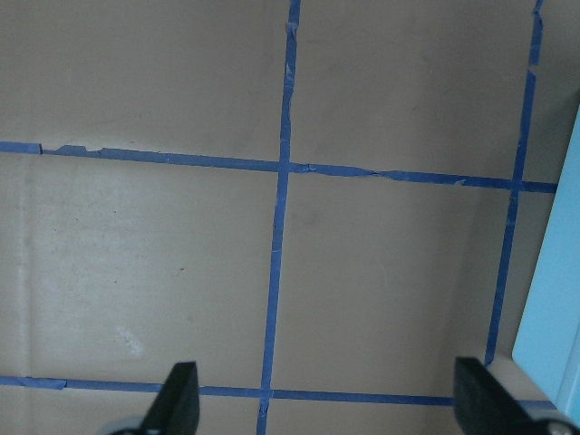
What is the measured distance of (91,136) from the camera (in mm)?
402

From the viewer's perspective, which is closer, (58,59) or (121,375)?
(58,59)

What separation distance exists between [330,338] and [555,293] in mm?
223

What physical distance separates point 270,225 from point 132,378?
217 millimetres

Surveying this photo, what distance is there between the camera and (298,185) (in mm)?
418

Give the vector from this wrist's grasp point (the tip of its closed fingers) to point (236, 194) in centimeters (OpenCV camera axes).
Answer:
(-6.6, -8.1, 25.6)

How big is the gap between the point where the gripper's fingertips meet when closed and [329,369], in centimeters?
30.7

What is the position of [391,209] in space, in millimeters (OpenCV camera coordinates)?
(101, -8, 426)

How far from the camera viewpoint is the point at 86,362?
43.5 centimetres

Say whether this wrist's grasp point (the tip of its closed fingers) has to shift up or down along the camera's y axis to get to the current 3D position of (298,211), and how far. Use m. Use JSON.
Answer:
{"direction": "up", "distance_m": 0.064}

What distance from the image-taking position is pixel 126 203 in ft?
1.355

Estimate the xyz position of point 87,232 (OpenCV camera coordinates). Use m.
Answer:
(-0.202, 0.015, 0.416)

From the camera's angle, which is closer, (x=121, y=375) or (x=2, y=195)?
(x=2, y=195)

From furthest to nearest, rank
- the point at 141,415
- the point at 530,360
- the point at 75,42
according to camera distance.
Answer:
the point at 141,415 → the point at 530,360 → the point at 75,42

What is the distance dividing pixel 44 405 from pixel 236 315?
224mm

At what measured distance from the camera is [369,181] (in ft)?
1.380

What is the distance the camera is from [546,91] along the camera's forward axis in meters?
0.415

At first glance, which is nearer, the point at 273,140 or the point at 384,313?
the point at 273,140

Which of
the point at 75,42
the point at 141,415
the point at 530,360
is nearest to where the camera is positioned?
the point at 75,42

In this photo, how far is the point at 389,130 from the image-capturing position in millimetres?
414

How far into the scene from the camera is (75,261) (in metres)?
0.419

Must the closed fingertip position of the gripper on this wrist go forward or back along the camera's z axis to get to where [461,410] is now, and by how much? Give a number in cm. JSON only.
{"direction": "back", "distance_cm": 2.1}

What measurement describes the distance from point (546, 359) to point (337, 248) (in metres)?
0.221

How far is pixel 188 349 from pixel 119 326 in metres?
0.075

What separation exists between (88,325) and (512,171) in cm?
45.8

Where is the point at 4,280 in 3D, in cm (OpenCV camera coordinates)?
(-28.7, 6.3, 41.9)

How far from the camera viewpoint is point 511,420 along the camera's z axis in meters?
0.109
